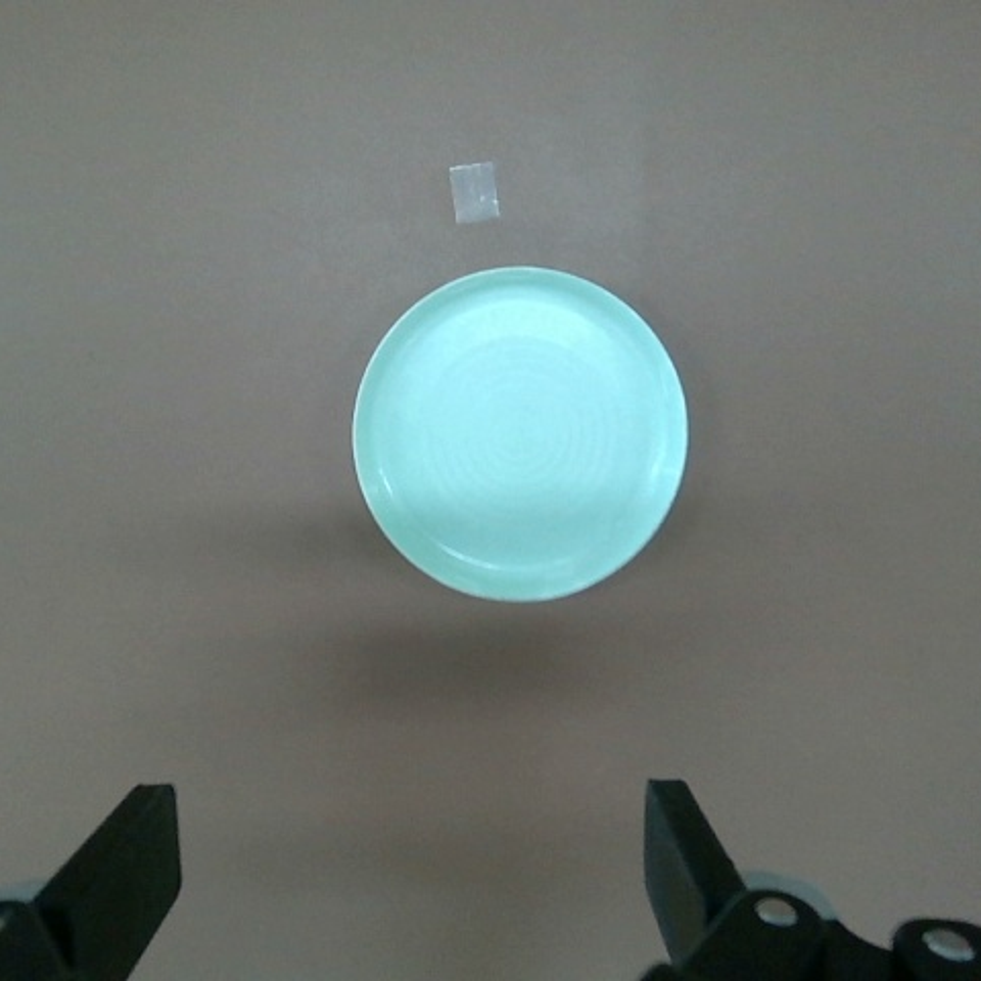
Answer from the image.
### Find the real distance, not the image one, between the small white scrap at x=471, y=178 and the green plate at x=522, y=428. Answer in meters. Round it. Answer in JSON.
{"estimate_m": 0.14}

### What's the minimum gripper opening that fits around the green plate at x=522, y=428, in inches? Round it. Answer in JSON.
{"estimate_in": 7}

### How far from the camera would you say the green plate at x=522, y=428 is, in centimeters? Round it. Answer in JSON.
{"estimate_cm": 45}

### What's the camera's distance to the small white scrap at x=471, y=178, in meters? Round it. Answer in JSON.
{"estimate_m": 0.43}

